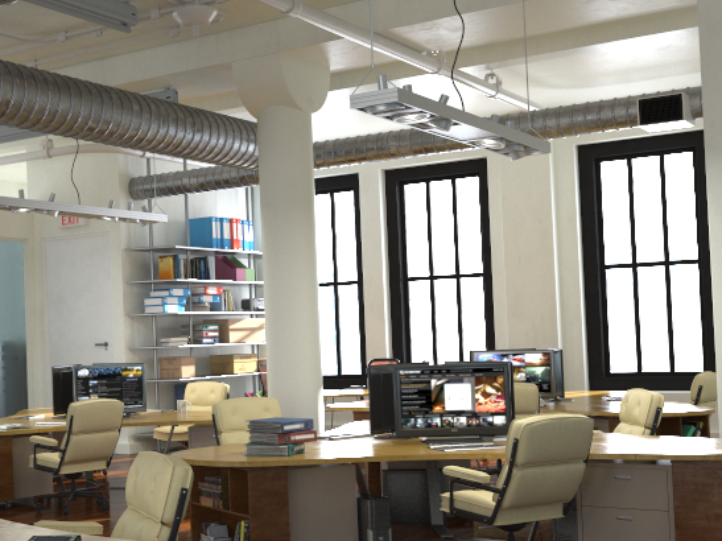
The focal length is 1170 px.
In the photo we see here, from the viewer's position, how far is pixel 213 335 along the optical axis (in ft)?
54.2

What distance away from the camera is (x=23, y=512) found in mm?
10169

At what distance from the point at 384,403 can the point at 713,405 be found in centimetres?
554

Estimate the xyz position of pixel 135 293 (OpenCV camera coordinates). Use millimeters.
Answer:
(-3013, 307, 15822)

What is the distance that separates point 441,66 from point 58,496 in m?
5.50

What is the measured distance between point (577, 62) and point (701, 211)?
344 cm

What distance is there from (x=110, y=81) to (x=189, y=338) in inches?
193

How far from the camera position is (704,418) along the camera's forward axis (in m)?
11.9

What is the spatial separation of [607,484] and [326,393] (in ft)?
25.6

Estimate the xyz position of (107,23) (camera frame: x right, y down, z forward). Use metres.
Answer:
(-2.07, -2.08, 9.65)

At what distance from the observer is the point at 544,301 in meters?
16.8

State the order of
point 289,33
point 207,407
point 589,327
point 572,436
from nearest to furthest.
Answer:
point 572,436 → point 289,33 → point 207,407 → point 589,327

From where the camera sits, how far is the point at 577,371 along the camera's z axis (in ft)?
55.4

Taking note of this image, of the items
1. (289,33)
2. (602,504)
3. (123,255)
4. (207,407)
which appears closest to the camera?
(602,504)

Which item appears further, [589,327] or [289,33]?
[589,327]

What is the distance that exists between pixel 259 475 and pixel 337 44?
473 cm

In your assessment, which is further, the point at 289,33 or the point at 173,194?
the point at 173,194

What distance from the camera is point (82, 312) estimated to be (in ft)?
52.0

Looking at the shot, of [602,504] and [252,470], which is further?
[602,504]

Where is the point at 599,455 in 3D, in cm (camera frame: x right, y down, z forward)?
(142, 115, 784)

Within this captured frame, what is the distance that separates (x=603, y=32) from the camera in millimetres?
12563

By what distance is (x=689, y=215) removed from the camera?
2379 cm

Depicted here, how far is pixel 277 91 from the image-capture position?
440 inches
